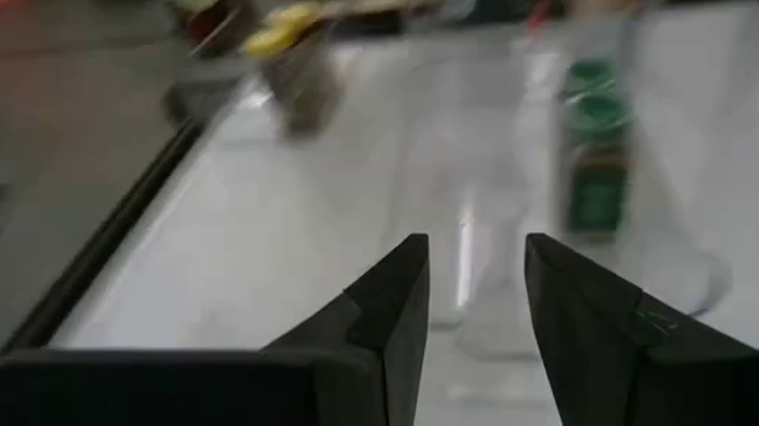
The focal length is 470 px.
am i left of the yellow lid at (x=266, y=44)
no
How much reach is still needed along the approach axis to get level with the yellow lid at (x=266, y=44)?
39.7 centimeters
